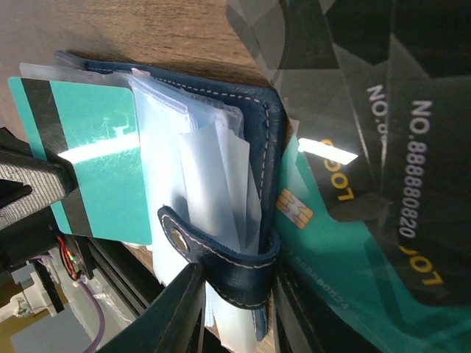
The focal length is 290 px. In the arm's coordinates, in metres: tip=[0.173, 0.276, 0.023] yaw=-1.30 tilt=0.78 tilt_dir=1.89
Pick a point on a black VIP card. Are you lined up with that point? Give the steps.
Black VIP card: pixel (290, 29)
Spot straight below the gripper: (238, 280)
Offset right in the image ≈ 0.007 m
Offset up in the image ≈ 0.074 m
Image right, in the arm's axes = (cos(yaw), sin(yaw)) = (cos(-1.30), sin(-1.30)) = (0.267, -0.964)
Image up, in the arm's axes = (-sin(yaw), cos(yaw)) = (0.964, 0.267)
Move = offset right * image right + offset up * image up = 0.007 * (0.267, -0.964) + 0.074 * (0.964, 0.267) = (0.073, 0.013) m
New position = tip + move = (0.173, 0.276) + (0.073, 0.013) = (0.246, 0.289) m
Distance to move = sqrt(0.073^2 + 0.013^2) = 0.074 m
Lined up (within 0.02 m)? 0.074 >= 0.02, so no
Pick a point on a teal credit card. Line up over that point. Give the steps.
Teal credit card: pixel (82, 123)
Spot straight below the gripper: (238, 280)
Offset right in the image ≈ -0.083 m
Offset up in the image ≈ 0.039 m
Image right, in the arm's axes = (cos(yaw), sin(yaw)) = (cos(-1.30), sin(-1.30)) = (0.267, -0.964)
Image up, in the arm's axes = (-sin(yaw), cos(yaw)) = (0.964, 0.267)
Move = offset right * image right + offset up * image up = -0.083 * (0.267, -0.964) + 0.039 * (0.964, 0.267) = (0.015, 0.090) m
New position = tip + move = (0.173, 0.276) + (0.015, 0.090) = (0.188, 0.366) m
Distance to move = sqrt(0.015^2 + 0.090^2) = 0.091 m
Lined up before moving (within 0.02 m)? 0.091 >= 0.02, so no
